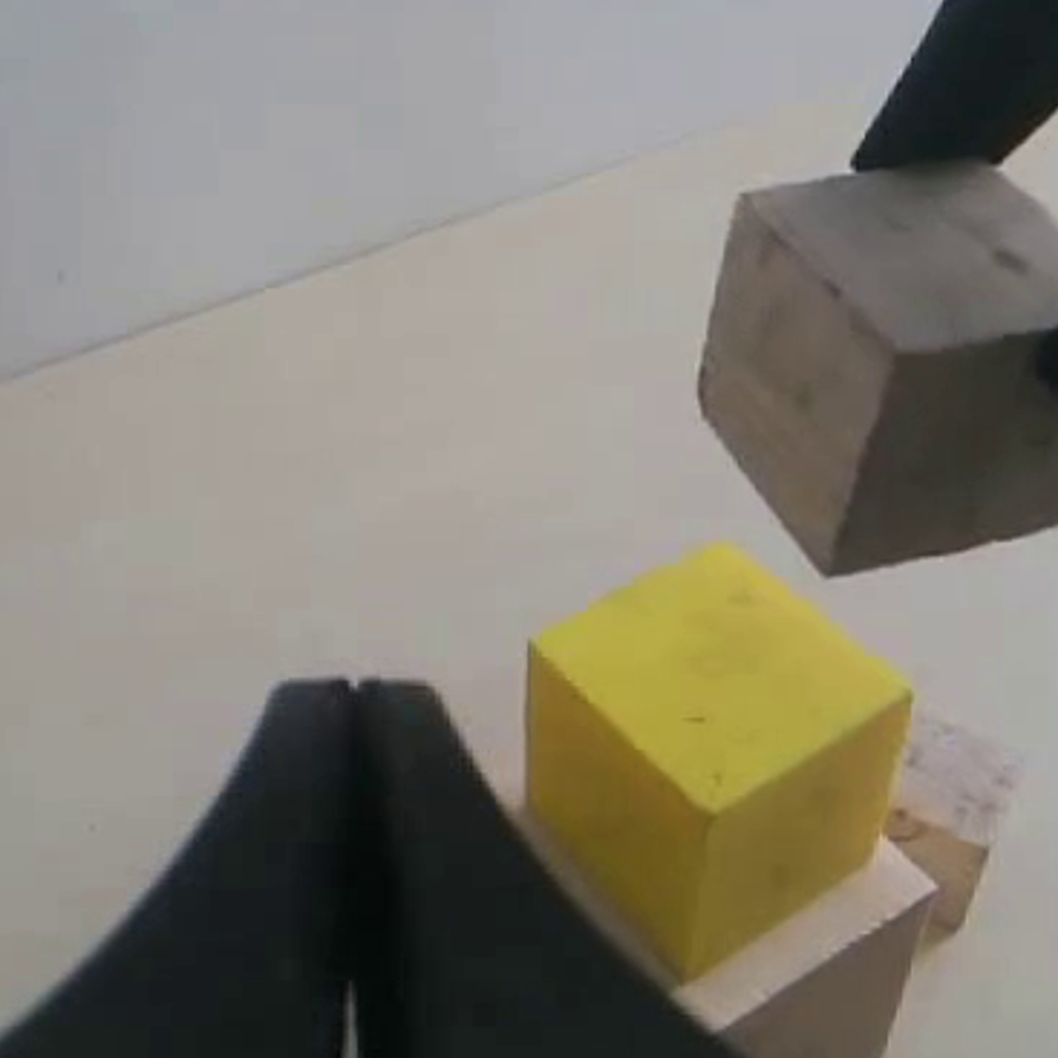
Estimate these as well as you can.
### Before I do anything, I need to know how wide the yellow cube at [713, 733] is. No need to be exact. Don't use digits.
three inches

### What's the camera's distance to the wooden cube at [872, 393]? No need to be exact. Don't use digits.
eight inches

